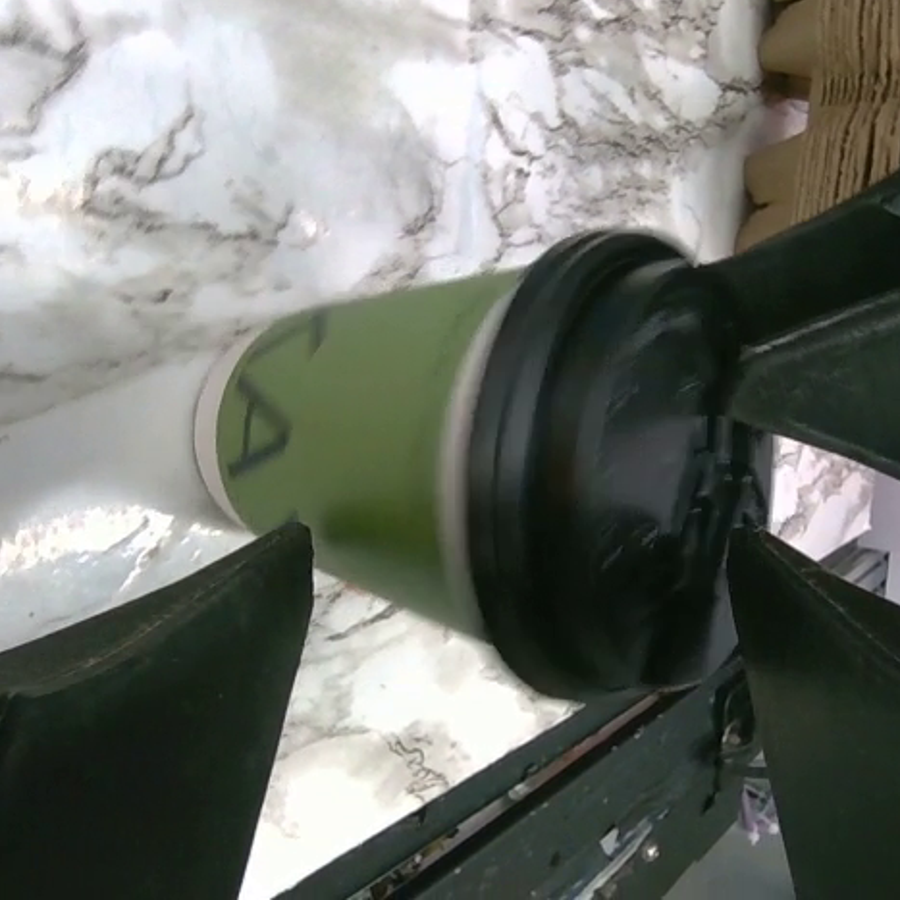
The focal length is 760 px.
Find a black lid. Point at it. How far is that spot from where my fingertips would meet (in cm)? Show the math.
Where the fingertips would meet: pixel (520, 542), depth ≈ 14.9 cm
Black lid: pixel (613, 484), depth ≈ 11.9 cm
Forward = object depth − fingertip depth = 11.9 − 14.9 = -3.0 cm
Right of the fingertips ≈ 1.6 cm
Down from the fingertips ≈ -1.3 cm
Distance = √(forward² + right² + down²) = √((-3.0)² + 1.6² + (-1.3)²) = 3.6 cm
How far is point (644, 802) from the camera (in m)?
0.420
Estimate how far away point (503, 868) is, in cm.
32.2
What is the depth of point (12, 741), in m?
0.066
